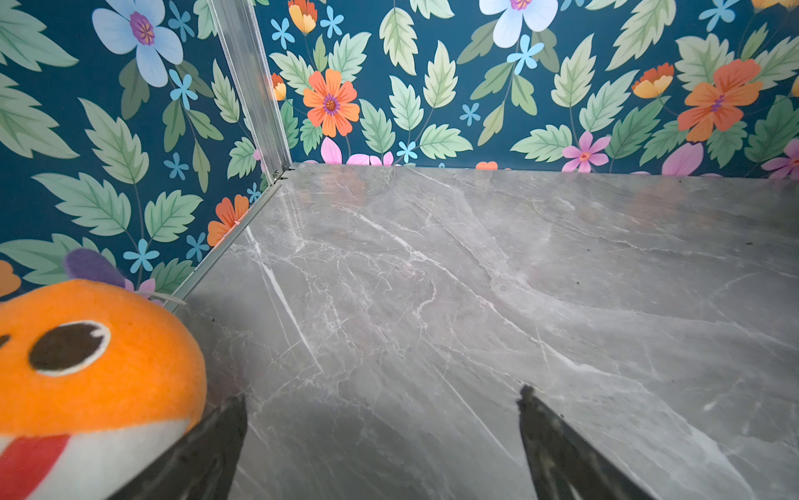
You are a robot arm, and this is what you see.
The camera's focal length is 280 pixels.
the orange shark plush @ column 104, row 365 horizontal side vs hand:
Left
approach-axis distance from the jaw tips to the orange shark plush @ column 104, row 365:
21 millimeters
